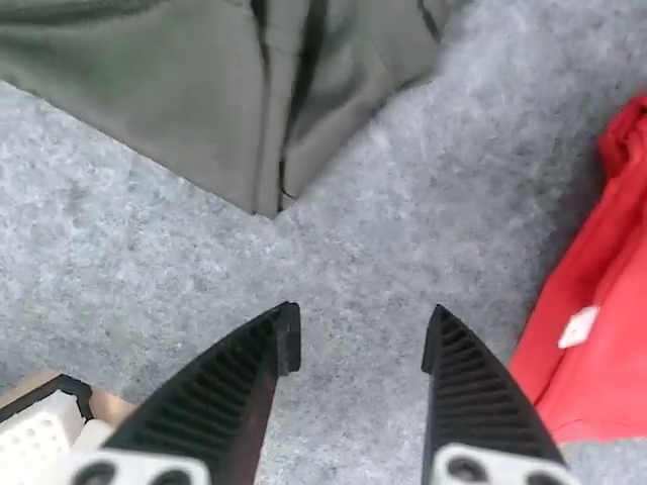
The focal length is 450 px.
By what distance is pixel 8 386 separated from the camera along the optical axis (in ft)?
0.757

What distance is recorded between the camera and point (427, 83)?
0.170 m

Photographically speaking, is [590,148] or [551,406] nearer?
[590,148]

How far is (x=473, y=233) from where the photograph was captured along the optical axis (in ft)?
0.641

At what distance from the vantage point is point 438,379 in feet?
0.327

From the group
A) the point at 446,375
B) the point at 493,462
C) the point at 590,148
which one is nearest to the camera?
the point at 493,462

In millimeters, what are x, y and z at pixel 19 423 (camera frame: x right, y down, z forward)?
(-152, 88, 221)

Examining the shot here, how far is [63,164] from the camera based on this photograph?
18.3 cm

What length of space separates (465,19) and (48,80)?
15.1 centimetres

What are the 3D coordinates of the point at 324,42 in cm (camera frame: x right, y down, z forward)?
(-0.3, -6.6, 15.1)

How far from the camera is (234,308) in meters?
0.211

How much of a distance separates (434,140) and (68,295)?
0.175 m

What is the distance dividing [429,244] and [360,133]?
0.057 metres

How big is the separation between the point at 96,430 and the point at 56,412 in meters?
0.023

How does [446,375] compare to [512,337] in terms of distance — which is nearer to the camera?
[446,375]

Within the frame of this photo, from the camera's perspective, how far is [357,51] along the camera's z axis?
0.149 meters

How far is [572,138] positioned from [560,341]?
0.079 m

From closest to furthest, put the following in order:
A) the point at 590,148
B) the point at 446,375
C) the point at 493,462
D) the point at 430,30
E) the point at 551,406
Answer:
the point at 493,462 → the point at 446,375 → the point at 430,30 → the point at 590,148 → the point at 551,406

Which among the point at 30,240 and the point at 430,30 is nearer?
the point at 430,30

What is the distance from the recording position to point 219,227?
7.66 inches

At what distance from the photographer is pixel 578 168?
0.183 m

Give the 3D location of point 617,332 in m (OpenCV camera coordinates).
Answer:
(0.109, 0.035, 0.176)

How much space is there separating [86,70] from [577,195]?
195mm
